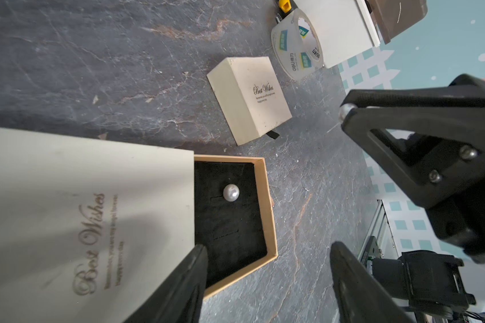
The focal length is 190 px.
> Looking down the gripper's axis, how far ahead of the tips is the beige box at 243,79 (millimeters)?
The gripper's remaining advance to be level with the beige box at 243,79 is 139mm.
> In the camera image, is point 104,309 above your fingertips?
No.
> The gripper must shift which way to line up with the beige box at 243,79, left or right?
Measured against the claw, the beige box at 243,79 lies left.
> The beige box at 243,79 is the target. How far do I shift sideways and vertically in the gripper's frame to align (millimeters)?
The alignment correction needed for the beige box at 243,79 in the end effector's frame is 24mm left and 57mm up.
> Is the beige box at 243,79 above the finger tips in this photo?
Yes.
